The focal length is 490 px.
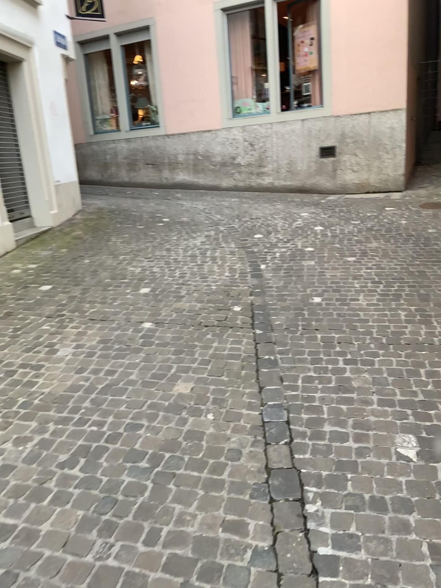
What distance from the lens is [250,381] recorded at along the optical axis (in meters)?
2.87

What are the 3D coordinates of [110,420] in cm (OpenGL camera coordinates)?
(-57, -69, -255)

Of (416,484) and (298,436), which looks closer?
(416,484)

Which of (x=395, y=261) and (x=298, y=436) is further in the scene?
(x=395, y=261)

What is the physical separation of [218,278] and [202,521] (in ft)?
9.59

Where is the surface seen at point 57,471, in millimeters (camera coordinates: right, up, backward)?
(-726, -822, -2203)

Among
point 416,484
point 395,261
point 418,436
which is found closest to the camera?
point 416,484

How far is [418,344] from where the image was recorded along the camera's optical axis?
10.0 feet

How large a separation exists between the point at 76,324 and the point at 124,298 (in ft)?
1.89

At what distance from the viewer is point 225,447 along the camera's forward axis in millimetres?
2309

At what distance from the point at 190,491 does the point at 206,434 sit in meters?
0.39

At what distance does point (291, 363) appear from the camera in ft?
9.96

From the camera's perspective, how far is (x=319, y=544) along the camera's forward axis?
1.77 metres

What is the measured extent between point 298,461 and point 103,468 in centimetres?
87

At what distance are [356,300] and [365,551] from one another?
2.33 metres

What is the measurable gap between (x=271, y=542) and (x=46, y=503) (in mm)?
930

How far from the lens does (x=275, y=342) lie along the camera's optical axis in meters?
3.31

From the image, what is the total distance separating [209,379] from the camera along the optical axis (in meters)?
2.91

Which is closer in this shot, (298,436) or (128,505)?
(128,505)

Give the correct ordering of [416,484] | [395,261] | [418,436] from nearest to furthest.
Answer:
[416,484] < [418,436] < [395,261]

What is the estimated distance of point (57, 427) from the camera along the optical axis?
8.25ft

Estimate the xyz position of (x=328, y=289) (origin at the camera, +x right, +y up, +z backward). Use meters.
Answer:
(0.91, -0.02, -4.12)

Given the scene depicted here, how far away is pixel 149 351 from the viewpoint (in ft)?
10.8
